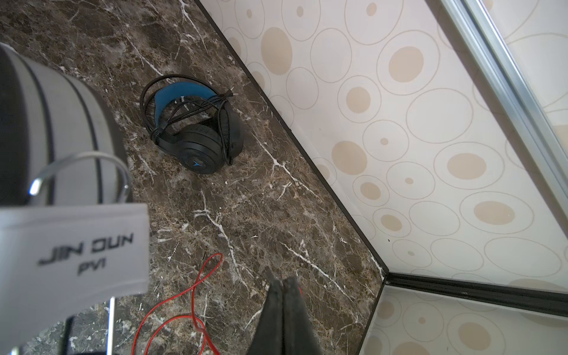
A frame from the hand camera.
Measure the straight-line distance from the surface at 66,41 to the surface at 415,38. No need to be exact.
64 centimetres
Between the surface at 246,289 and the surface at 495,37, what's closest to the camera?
the surface at 495,37
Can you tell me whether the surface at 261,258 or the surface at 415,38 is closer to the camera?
the surface at 415,38
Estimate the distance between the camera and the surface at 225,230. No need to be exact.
44 centimetres
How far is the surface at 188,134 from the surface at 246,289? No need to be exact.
32 centimetres
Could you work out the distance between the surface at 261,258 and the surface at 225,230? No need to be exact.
11 centimetres
